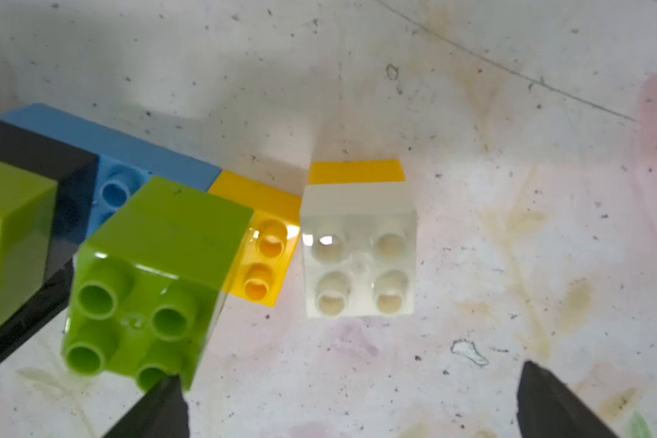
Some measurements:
[request] If you swept your eyes up from the bottom edge of the picture, which of the blue brick located at (x=132, y=160) or the lime-green studded plastic brick located at (x=157, y=262) would you come to first?
[reply] the lime-green studded plastic brick
[request] In a depth map coloured red for near and blue for far, would the yellow brick located at (x=329, y=172) be redder than the lime-green studded plastic brick located at (x=157, y=262)?
[reply] no
[request] If y grows downward from the top of the photo, does the lime-green studded plastic brick located at (x=157, y=262) have a smaller y than the yellow brick located at (x=329, y=172)?
[reply] no
[request] Which statement about distance from the camera is true: the lime-green studded plastic brick located at (x=157, y=262) is nearer or the yellow brick located at (x=329, y=172) is nearer?
[reply] the lime-green studded plastic brick is nearer
[request] After a 90-degree clockwise rotation of the image, is the yellow brick located at (x=329, y=172) positioned above or below the blue brick located at (x=132, y=160)?
[reply] below
[request] If a laser dot intended for the blue brick located at (x=132, y=160) fell on the yellow brick located at (x=329, y=172), would the dot be off to the right or left of where it should be?
[reply] right
